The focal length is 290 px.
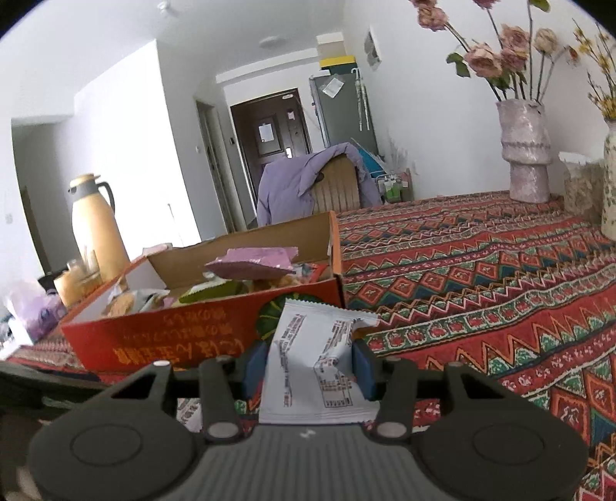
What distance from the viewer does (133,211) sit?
8.674 feet

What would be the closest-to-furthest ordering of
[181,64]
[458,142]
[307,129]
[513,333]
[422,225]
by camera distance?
[513,333], [422,225], [458,142], [181,64], [307,129]

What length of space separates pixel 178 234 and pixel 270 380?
300.0cm

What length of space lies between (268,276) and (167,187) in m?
2.871

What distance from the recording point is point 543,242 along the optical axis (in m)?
0.305

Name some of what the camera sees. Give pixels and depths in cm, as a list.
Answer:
- patterned tablecloth (481, 278): 27.3 cm
- cream thermos jug (98, 227): 60.5 cm

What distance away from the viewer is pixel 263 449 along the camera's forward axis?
0.049 m

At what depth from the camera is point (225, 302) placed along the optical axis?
0.202 m

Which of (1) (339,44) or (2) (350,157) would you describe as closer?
(2) (350,157)

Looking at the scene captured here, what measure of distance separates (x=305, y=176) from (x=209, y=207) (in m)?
2.273

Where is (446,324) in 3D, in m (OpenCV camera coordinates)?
(0.117, 0.039, 0.223)

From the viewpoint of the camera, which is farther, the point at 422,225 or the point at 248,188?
the point at 248,188

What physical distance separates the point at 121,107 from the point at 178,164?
3.427 ft

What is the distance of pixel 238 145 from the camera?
4.371m

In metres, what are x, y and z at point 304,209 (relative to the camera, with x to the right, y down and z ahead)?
(-0.019, -0.295, 1.212)

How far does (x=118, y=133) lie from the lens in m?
2.279

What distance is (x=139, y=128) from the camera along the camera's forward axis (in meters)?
2.286

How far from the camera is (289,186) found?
120.2cm
